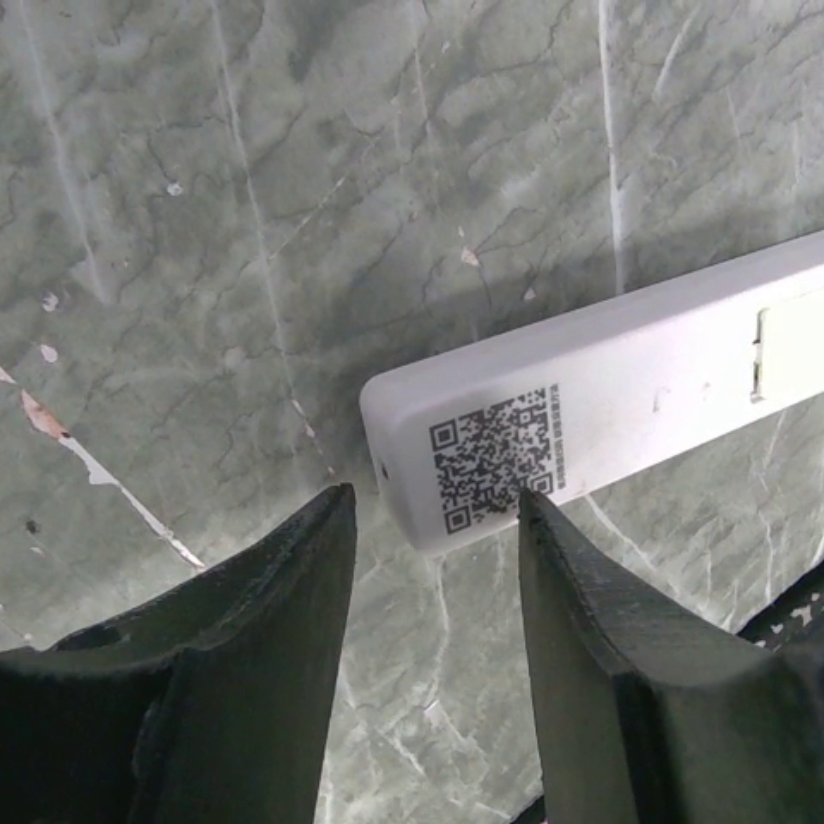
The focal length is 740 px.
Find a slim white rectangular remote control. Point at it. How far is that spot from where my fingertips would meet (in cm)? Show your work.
Where the fingertips would meet: at (434, 503), depth ≈ 14.9 cm
Slim white rectangular remote control: at (575, 399), depth ≈ 15.1 cm
Forward = object depth - fingertip depth = 15.1 - 14.9 = 0.2 cm
Right of the fingertips ≈ 2.9 cm
Down from the fingertips ≈ -2.1 cm
Total distance = sqrt(forward^2 + right^2 + down^2) = sqrt(0.2^2 + 2.9^2 + (-2.1)^2) = 3.6 cm
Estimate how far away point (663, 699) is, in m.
0.044
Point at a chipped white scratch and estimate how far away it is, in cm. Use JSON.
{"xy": [677, 43], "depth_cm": 15.8}
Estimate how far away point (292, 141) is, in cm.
13.3
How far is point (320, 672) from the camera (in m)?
0.109
